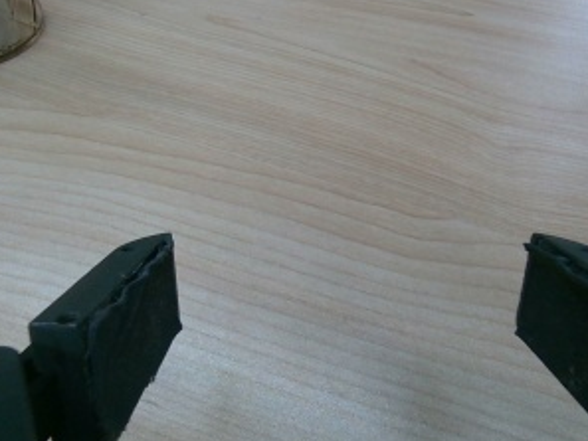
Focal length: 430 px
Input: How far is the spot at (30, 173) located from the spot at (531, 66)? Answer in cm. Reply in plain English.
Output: The Euclidean distance from the spot at (30, 173) to the spot at (531, 66) measures 24.0 cm.
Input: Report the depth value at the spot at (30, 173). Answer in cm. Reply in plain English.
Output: The spot at (30, 173) is at a depth of 17.8 cm.
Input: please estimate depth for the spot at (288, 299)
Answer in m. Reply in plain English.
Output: From where the picture was taken, the spot at (288, 299) is about 0.144 m away.
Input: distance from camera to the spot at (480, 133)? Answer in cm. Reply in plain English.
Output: In camera coordinates, the spot at (480, 133) has a depth of 18.9 cm.
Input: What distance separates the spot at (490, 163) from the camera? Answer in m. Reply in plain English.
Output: The spot at (490, 163) sits 0.178 m from the camera.
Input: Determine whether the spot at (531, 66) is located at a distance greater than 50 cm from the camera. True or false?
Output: false
